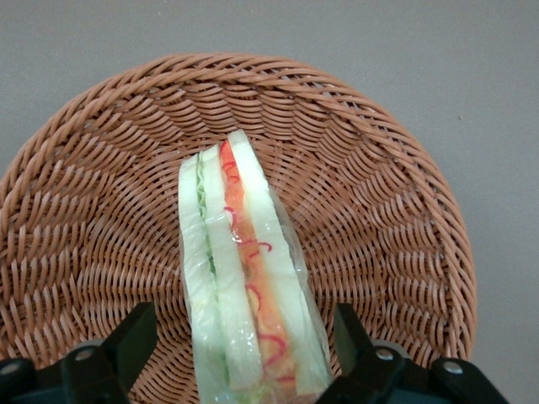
### Point to a sandwich, then give the depth in m.
column 245, row 286, 0.13 m

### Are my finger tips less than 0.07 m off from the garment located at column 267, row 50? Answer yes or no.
no garment in view

